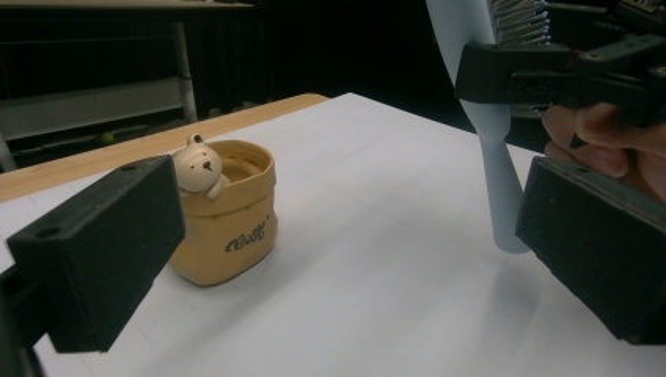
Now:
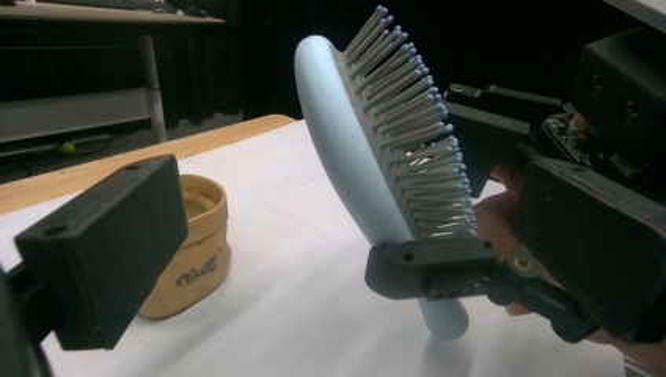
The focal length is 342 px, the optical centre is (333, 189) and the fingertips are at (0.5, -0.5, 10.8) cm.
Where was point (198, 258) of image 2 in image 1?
[247, 224]
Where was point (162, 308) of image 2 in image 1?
[211, 275]
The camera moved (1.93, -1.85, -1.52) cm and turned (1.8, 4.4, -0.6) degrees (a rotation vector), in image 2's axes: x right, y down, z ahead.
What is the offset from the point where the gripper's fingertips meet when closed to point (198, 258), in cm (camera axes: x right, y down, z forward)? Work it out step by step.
In image 1: (247, 224)
Lens distortion: small
Without the rotation = (247, 224) rotated by (-1.8, -4.4, 0.6) degrees = (218, 235)
Parallax in y = 235 - 258 = -23 px
Pixels from centre = 235 - 189 = 46 px
Depth = (focal length · move down - pixels from centre · move ahead) / parallax = (342 · (-1.85) - 46 · (-1.52)) / (-23) = (-632.7 - (-69.92)) / (-23) = -562.78 / (-23) = 24.5 cm
Right of the camera = (x - centre x) · depth / focal length = (198 - 333) · 24.5 / 342 = -9.7 cm
Down from the camera = (y - centre y) · depth / focal length = (258 - 189) · 24.5 / 342 = 4.9 cm
From the fingertips = (right, down, depth) - fingertips = (-9.7, 4.9, 24.5) - (0.5, -0.5, 10.8) = (-10.2, 5.4, 13.7) cm
If I closed now, would that point be between the fingertips? no
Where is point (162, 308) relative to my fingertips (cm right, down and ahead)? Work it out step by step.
In image 1: (211, 275)
Lens distortion: small
Without the rotation = (211, 275) rotated by (-1.8, -4.4, 0.6) degrees = (178, 288)
Parallax in y = 288 - 308 = -20 px
Pixels from centre = 288 - 189 = 99 px
Depth = (focal length · move down - pixels from centre · move ahead) / parallax = (342 · (-1.85) - 99 · (-1.52)) / (-20) = (-632.7 - (-150.48)) / (-20) = -482.22 / (-20) = 24.1 cm
Right of the camera ≈ -12.2 cm
Down from the camera ≈ 8.5 cm
From the fingertips = (right, down, depth) - fingertips = (-12.2, 8.5, 24.1) - (0.5, -0.5, 10.8) = (-12.7, 9.0, 13.3) cm
If I closed now, would that point be between the fingertips? no
